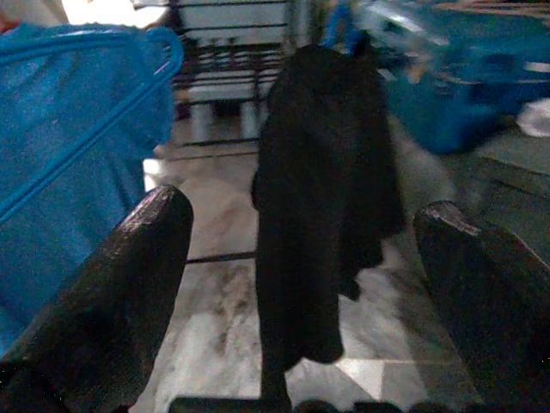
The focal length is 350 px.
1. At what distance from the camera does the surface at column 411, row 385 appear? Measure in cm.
78.6 cm
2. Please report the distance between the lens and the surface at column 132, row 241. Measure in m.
0.072 m
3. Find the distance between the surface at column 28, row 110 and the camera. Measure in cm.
40.7 cm
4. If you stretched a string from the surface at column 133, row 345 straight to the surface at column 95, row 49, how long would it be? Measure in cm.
48.3 cm
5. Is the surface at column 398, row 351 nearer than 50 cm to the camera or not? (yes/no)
no
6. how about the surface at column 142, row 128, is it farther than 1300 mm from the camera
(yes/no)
no
